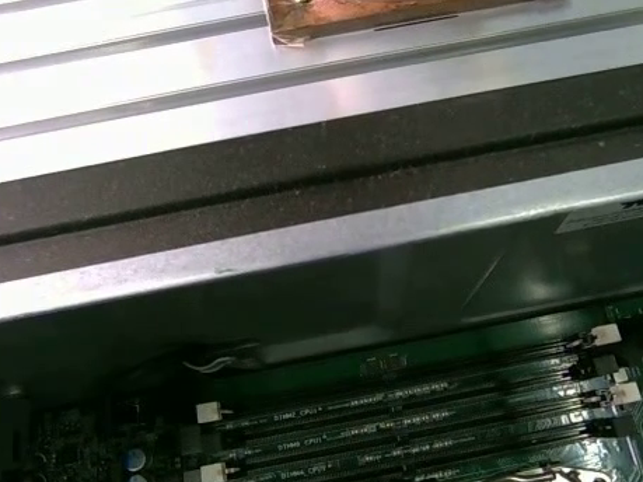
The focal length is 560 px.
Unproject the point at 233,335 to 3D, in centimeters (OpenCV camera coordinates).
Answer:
(-2.6, 2.8, 16.3)

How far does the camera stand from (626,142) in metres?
0.071

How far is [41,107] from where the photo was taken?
0.935 feet

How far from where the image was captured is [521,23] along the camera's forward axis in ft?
0.913

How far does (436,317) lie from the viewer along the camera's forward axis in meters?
0.183

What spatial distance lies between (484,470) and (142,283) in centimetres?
16.5

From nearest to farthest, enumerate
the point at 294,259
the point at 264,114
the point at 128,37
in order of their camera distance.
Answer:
the point at 294,259 < the point at 264,114 < the point at 128,37

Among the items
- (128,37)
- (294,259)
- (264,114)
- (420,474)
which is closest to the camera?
(294,259)

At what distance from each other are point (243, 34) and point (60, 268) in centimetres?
24.4

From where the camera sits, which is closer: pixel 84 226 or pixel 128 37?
pixel 84 226

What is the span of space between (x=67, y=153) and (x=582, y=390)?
251mm

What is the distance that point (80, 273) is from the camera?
0.234ft

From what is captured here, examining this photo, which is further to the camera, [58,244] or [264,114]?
[264,114]

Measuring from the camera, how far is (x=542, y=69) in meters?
0.268

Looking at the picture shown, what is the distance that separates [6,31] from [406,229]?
0.315 metres

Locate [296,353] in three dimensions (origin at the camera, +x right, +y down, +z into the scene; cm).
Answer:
(-0.9, 4.2, 20.7)

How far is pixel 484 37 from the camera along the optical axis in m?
0.278

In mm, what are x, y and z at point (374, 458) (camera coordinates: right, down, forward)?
(19, 79, 198)

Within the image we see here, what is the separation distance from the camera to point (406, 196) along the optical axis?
7.1 cm

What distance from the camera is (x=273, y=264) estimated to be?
7.0 centimetres

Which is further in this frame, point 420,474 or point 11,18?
point 11,18

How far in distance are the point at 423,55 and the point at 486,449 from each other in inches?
7.39

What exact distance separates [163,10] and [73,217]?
0.263 metres
